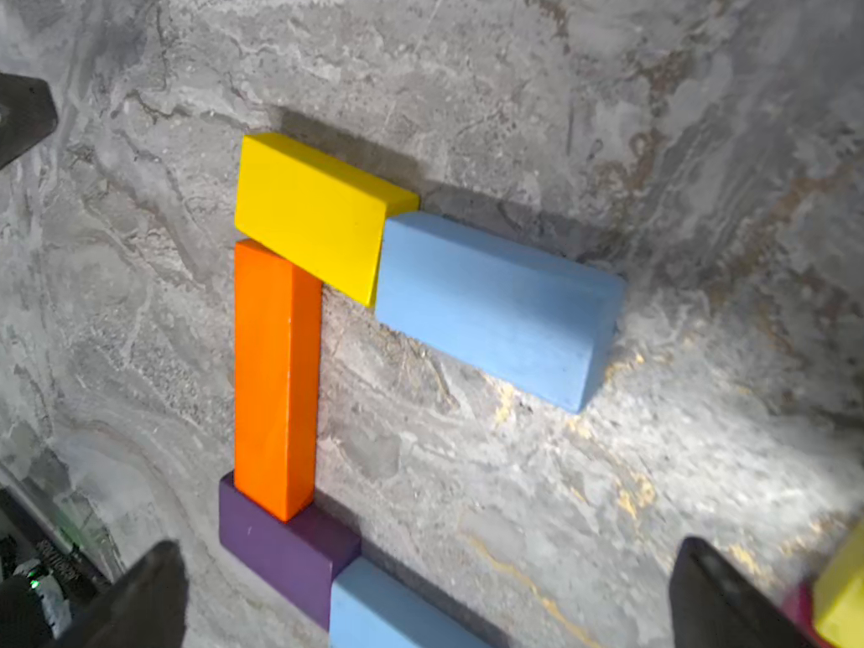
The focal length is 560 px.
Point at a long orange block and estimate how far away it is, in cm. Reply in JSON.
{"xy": [277, 290], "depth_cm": 18.2}
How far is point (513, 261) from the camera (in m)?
0.130
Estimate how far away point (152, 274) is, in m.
0.248
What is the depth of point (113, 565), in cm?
32.6
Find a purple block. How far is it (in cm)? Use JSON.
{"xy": [299, 552], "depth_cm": 19.7}
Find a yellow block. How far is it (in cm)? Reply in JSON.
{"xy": [316, 209], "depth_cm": 16.4}
